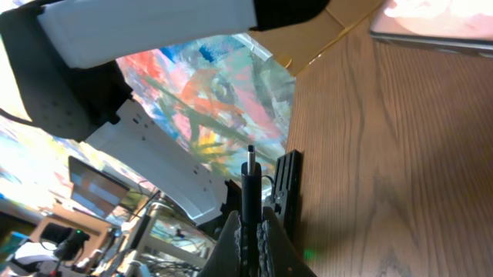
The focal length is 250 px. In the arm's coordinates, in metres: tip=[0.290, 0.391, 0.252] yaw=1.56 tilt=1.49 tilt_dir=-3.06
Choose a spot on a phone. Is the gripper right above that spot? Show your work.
Phone: at (442, 25)
Going straight down, the gripper lands at: (243, 228)
Gap right in the image ≈ 0.093 m
Gap up in the image ≈ 0.022 m
Image right, in the arm's axes = (cos(yaw), sin(yaw)) = (cos(1.56), sin(1.56)) = (0.011, 1.000)
Image up, in the arm's axes = (-sin(yaw), cos(yaw)) = (-1.000, 0.011)
Move = gap right · image right + gap up · image up = 0.093 · (0.011, 1.000) + 0.022 · (-1.000, 0.011) = (-0.021, 0.093) m
New position = tip + move = (0.290, 0.391) + (-0.021, 0.093) = (0.269, 0.484) m
Distance to move = √((-0.021)² + 0.093²) = 0.095 m
Lined up (within 0.02 m)? 0.095 ≥ 0.02, so no
